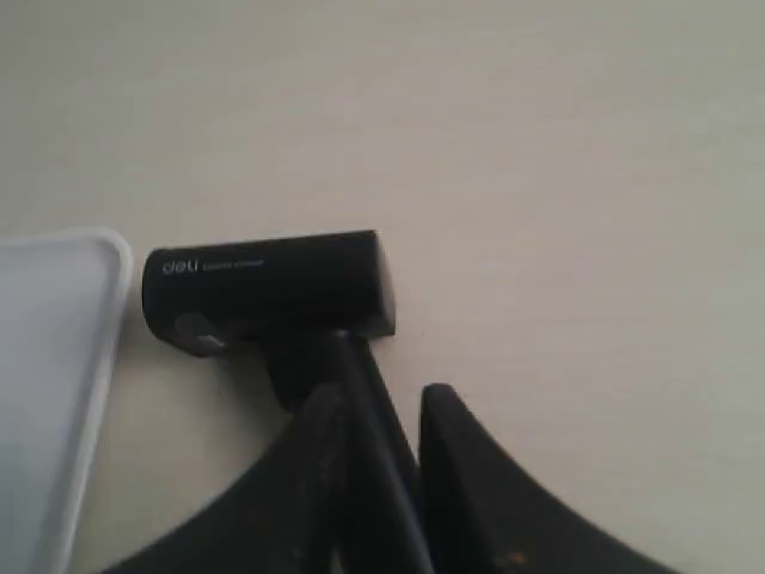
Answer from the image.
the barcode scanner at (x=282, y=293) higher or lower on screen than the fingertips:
higher
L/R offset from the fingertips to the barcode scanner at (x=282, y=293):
3.7 cm left
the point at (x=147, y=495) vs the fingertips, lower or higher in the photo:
lower
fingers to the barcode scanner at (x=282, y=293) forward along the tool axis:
9.9 cm
